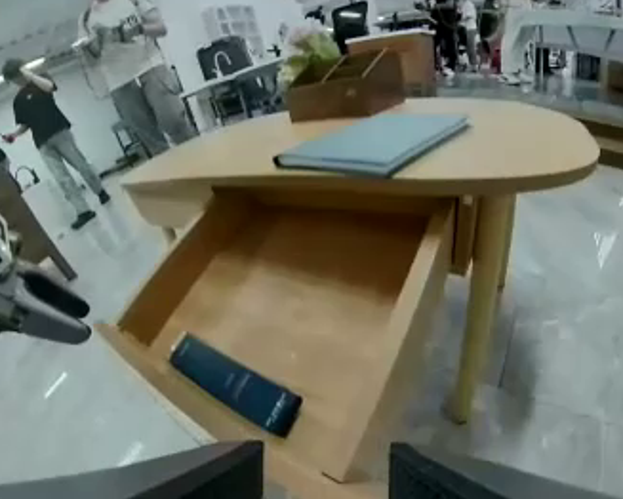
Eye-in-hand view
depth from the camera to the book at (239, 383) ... 24.5cm.
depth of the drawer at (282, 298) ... 33.0cm.
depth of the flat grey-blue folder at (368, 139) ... 29.8cm.
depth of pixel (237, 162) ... 40.0cm.
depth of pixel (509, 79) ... 245.5cm.
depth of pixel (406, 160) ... 24.7cm.
